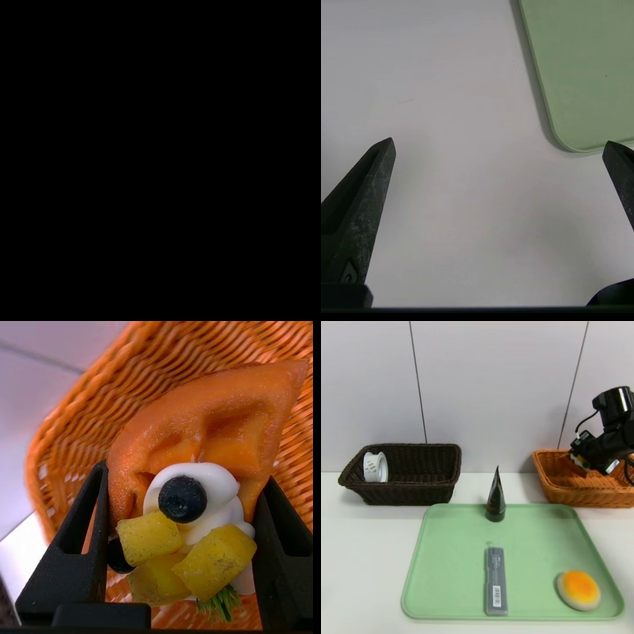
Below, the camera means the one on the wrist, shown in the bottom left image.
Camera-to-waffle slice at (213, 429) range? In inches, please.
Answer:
3.7in
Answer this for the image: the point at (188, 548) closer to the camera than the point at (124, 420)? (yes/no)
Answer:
Yes
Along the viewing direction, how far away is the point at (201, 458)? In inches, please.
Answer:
3.7in
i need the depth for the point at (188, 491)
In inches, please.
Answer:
3.2in
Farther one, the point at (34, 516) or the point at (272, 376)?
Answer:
The point at (34, 516)
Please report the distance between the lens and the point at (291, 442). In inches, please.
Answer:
7.0in
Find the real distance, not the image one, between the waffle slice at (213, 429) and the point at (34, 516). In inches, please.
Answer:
11.6in
